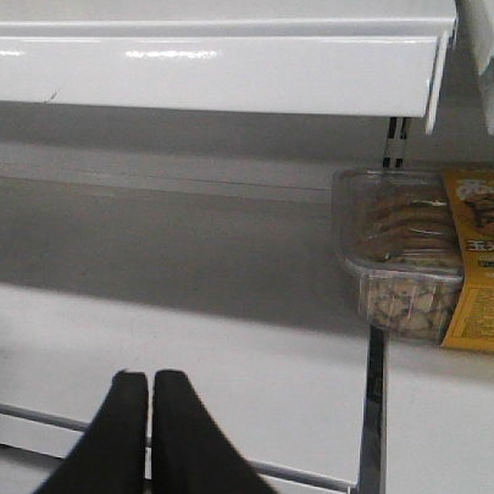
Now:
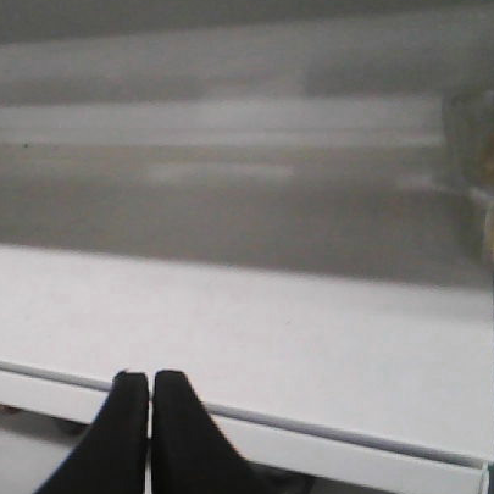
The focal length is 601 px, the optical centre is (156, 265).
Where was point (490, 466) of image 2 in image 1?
[353, 489]
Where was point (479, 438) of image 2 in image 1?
[347, 465]
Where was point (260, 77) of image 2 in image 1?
[185, 133]
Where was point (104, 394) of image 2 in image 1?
[37, 424]
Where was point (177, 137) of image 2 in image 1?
[110, 178]
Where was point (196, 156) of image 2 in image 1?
[127, 198]
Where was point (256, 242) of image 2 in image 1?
[177, 284]
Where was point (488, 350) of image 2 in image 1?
[359, 390]
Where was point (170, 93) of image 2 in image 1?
[104, 139]
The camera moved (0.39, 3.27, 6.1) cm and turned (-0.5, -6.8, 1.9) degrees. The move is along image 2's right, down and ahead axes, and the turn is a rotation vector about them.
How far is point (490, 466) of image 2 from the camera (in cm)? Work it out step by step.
In image 1: (353, 489)
Lens distortion: too large to triangulate
Depth by eye: about 33.2 cm
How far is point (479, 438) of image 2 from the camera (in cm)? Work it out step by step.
In image 1: (347, 465)
Lens distortion: too large to triangulate
Depth by eye: about 34.1 cm
